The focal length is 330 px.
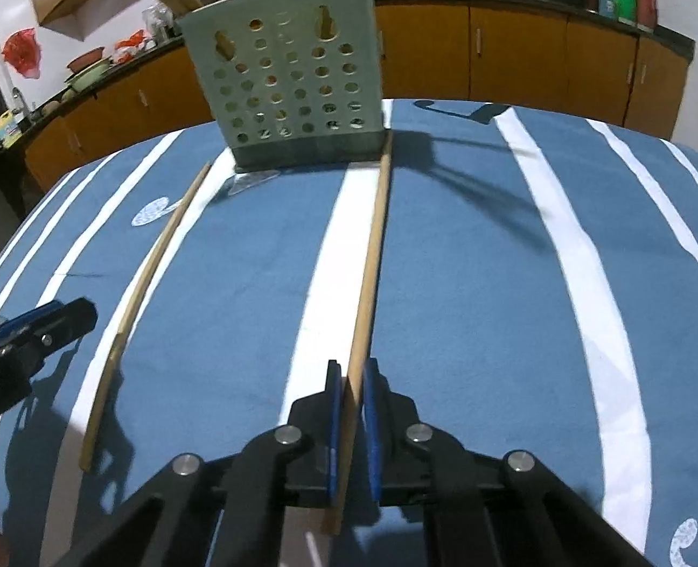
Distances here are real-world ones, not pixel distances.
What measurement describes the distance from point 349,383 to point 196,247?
0.142 m

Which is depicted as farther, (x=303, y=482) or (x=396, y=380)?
(x=396, y=380)

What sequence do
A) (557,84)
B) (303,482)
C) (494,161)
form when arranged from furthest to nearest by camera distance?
1. (557,84)
2. (494,161)
3. (303,482)

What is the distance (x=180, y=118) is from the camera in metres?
1.377

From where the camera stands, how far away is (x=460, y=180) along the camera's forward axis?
0.697ft

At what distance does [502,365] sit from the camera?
0.413ft

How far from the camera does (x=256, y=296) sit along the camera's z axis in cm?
16.9

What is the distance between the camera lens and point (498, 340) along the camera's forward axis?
13.3 centimetres

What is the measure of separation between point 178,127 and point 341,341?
1762mm

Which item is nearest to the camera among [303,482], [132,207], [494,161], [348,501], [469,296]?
[303,482]

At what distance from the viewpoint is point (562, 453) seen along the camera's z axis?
3.79 inches

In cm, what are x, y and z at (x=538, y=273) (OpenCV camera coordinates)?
(9.9, -0.5, 15.3)

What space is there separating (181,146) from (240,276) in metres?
0.257

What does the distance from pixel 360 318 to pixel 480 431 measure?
71mm

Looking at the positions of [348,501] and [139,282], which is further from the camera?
[139,282]

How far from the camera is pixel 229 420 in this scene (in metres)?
0.127

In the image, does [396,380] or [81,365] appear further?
[81,365]

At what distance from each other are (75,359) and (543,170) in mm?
362

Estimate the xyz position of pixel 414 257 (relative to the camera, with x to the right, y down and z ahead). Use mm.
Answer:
(34, -14, 171)

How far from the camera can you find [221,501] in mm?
62

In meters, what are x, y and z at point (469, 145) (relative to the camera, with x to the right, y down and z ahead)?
(0.100, -0.115, 0.245)

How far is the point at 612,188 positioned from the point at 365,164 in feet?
0.671

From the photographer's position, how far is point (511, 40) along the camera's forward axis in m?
0.924
